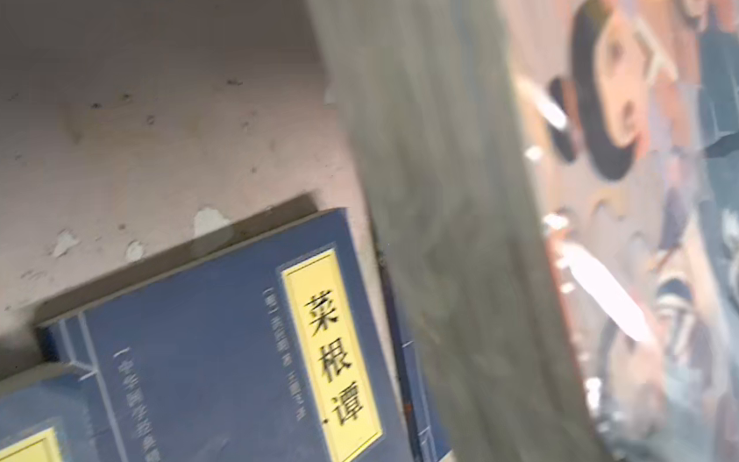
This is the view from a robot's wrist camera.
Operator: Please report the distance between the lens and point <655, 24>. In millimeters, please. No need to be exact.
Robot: Around 83 millimeters.
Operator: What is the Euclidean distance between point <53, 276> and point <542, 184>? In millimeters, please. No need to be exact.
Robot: Around 202 millimeters.
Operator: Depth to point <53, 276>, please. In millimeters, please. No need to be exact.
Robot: Around 226 millimeters.
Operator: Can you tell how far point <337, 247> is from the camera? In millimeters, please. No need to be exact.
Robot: Around 300 millimeters.
